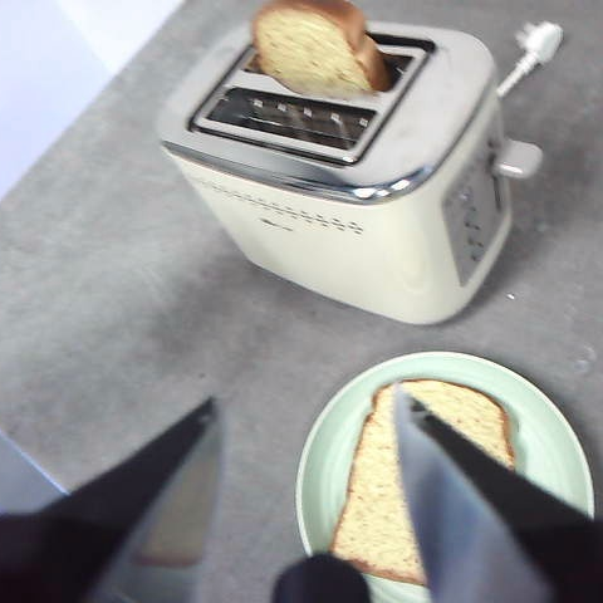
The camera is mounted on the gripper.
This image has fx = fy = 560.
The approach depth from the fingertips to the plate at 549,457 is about twenty-one centimetres.
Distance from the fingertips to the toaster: twenty-three centimetres.
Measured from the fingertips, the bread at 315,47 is thirty-four centimetres away.
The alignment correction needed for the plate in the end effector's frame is sixteen centimetres right and seventeen centimetres down.
